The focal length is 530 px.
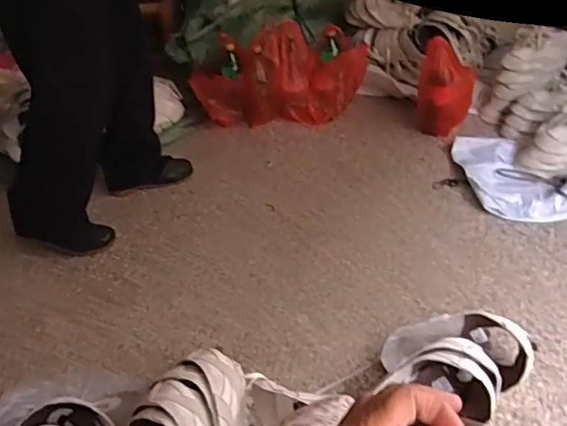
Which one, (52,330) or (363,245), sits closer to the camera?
(52,330)

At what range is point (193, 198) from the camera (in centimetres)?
141.3

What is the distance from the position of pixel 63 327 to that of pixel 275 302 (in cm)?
43.7

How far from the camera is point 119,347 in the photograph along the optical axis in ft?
3.428

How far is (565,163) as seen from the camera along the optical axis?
1356mm

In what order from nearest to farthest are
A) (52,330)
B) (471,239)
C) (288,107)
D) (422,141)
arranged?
(52,330) < (471,239) < (422,141) < (288,107)

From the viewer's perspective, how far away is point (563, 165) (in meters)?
1.355

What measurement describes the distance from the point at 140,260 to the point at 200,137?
1.848ft

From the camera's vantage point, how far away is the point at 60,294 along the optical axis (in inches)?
45.86

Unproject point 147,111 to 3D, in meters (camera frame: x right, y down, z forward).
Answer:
(-0.348, -0.259, 1.368)

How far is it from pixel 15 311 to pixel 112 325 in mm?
230

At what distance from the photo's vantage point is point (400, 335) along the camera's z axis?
0.954m

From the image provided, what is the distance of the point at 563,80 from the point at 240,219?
1016mm

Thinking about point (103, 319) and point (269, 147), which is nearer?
point (103, 319)

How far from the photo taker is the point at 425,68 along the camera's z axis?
148.8 centimetres

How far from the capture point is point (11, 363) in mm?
1016

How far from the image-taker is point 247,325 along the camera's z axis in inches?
42.05

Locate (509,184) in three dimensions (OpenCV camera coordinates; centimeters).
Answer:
(57.4, -7.2, 135.8)

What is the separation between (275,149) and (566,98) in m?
0.813

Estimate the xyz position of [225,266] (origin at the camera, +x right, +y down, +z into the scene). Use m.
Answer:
(-0.131, 0.121, 1.204)

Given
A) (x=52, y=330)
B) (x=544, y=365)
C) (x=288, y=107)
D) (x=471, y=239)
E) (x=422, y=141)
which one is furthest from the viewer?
(x=288, y=107)

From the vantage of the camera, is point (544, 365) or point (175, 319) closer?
point (544, 365)

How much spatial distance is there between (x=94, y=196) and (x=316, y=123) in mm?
713
